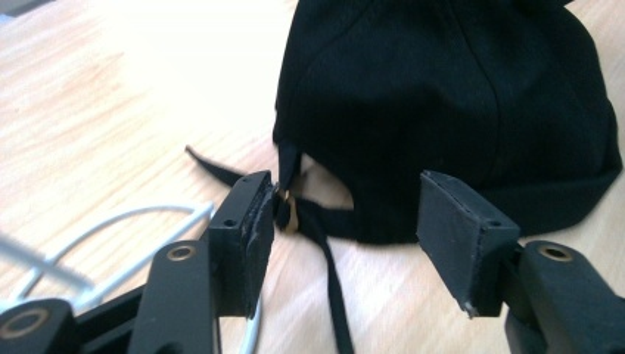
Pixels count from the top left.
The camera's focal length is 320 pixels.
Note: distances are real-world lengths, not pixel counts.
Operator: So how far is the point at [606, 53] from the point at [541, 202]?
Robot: 15.7 centimetres
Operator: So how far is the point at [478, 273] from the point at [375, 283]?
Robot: 9.1 centimetres
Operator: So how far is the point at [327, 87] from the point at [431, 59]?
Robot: 4.9 centimetres
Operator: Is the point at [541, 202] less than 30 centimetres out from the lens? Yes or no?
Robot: Yes
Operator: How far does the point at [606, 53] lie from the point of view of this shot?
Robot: 23.4 centimetres
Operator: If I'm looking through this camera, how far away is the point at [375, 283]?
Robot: 15.8 centimetres
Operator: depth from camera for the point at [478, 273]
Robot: 7.2 centimetres
